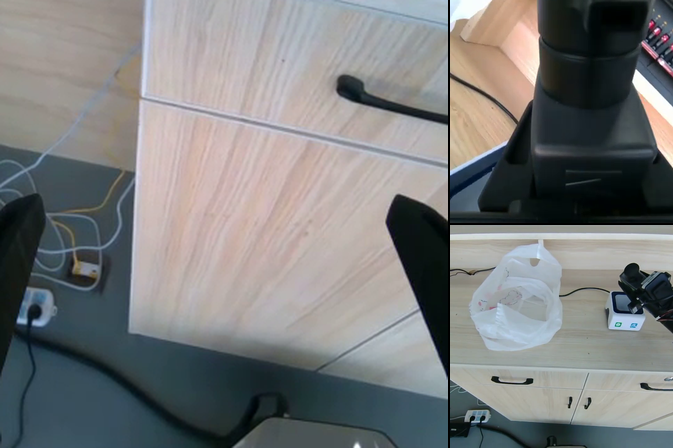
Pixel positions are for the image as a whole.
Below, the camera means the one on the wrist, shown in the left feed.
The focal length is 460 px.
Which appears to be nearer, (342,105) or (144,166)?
(342,105)

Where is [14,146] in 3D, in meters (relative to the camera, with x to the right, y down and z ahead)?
(-0.549, -0.203, 1.160)

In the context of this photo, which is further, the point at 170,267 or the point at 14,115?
the point at 14,115

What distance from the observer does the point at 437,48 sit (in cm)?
34.0

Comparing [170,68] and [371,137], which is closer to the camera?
[170,68]

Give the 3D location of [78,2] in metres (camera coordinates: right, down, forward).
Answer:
(-0.266, -0.405, 0.815)

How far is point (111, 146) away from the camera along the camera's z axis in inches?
44.32

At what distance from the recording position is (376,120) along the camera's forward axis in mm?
404

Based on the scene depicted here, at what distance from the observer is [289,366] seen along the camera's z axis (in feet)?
3.499

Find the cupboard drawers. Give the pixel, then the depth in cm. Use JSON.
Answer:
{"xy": [409, 109], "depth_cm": 37.0}

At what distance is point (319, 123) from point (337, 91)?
0.153 feet

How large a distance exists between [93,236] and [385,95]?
0.853 metres

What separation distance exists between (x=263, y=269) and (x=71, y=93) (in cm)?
62.6

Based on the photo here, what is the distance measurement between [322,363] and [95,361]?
0.488m

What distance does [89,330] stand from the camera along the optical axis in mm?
1007

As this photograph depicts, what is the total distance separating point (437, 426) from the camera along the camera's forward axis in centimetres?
108.8

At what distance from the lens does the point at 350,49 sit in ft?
1.137

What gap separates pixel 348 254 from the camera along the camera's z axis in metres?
0.598
